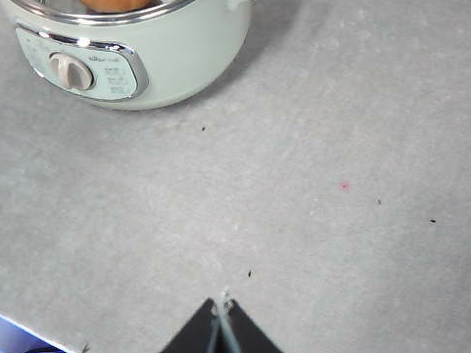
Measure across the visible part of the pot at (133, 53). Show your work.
Actual size ≈ 20.8 cm
Edges: (22, 50), (239, 50)
Size in the image = 239 - 22 = 217 px
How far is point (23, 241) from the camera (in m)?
0.434
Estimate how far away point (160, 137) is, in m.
0.469
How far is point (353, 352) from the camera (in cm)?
39.1
